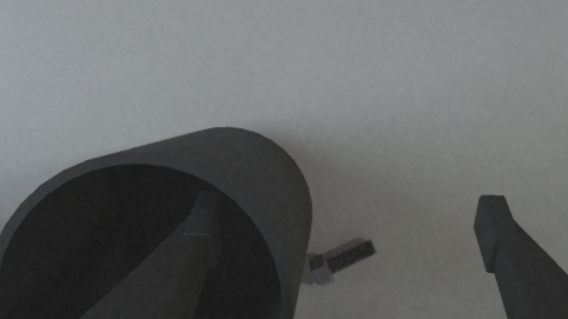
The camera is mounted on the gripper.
> What's the remaining forward stroke to the mug in millimeters?
39 mm
> Sideways move to line up with the mug, please. Report lengths in millimeters.
96 mm to the left
> Left of the end effector or right of it, where's point (490, 62)?
right
